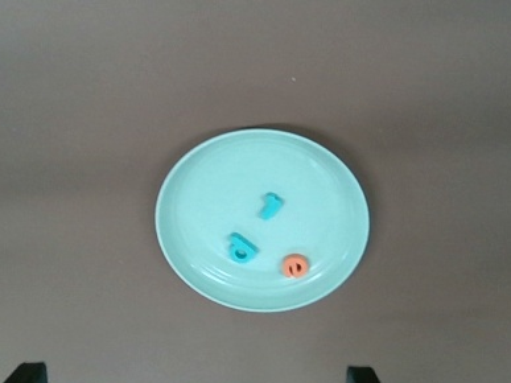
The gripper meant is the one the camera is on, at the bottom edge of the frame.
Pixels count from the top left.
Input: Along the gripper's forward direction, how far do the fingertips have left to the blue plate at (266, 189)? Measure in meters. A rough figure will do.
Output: 0.32 m.
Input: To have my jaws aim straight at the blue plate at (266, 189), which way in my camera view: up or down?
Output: Up.
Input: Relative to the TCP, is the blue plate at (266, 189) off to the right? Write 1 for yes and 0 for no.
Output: 1
